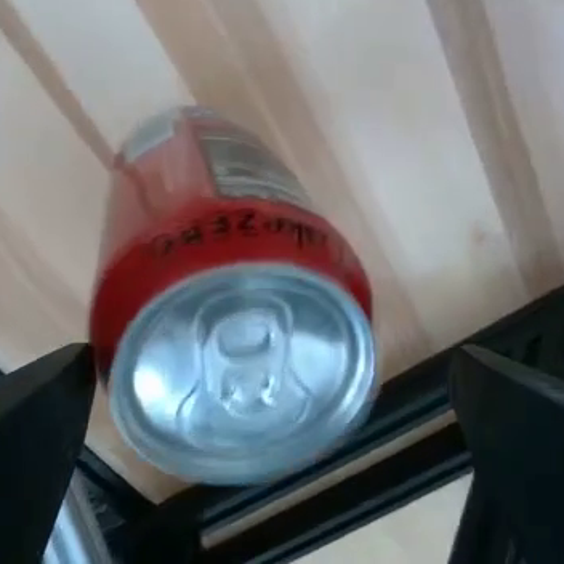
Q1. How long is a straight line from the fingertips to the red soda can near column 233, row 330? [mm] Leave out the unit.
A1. 15

